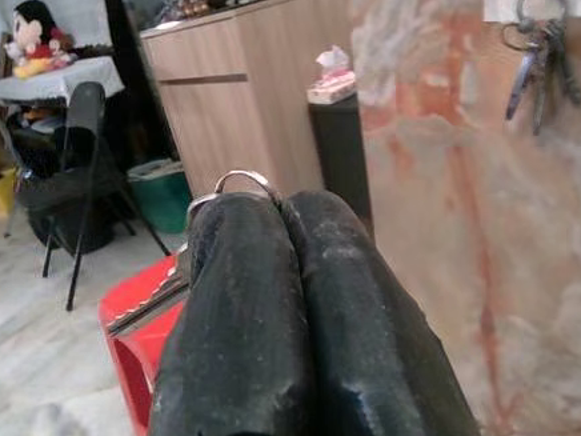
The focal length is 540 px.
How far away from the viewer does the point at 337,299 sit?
6.4 centimeters
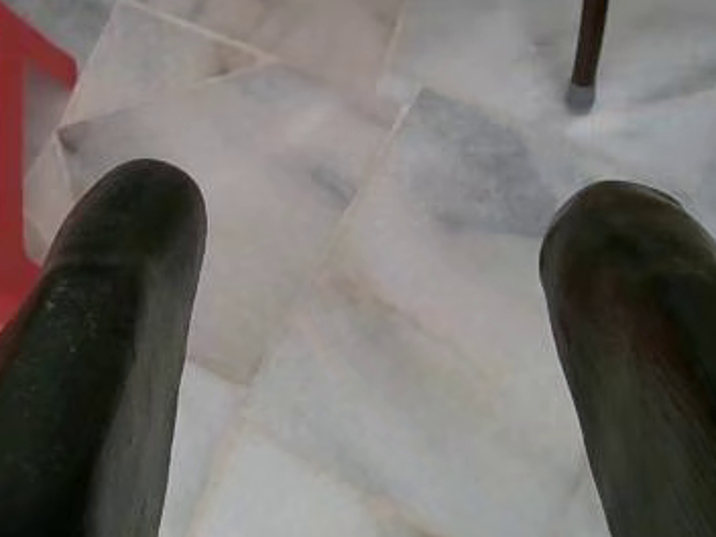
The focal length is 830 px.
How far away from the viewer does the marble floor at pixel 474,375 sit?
70.4 centimeters
